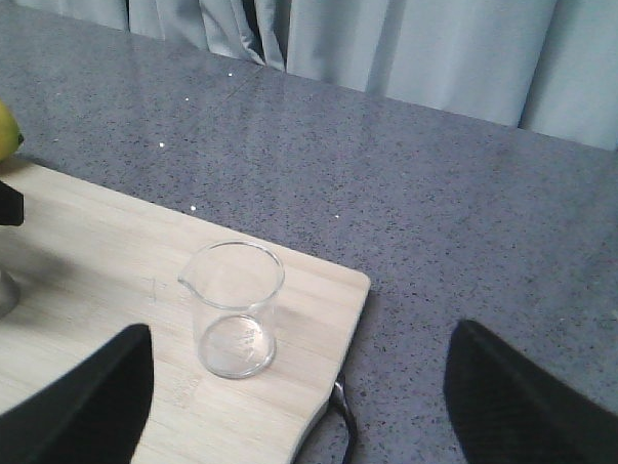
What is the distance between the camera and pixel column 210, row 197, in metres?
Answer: 0.425m
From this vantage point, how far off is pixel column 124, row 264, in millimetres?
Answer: 330mm
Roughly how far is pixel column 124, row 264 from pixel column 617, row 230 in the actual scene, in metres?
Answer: 0.415m
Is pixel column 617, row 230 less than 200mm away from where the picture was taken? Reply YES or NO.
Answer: NO
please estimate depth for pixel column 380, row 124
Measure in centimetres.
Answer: 56.1cm
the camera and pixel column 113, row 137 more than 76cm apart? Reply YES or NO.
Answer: NO
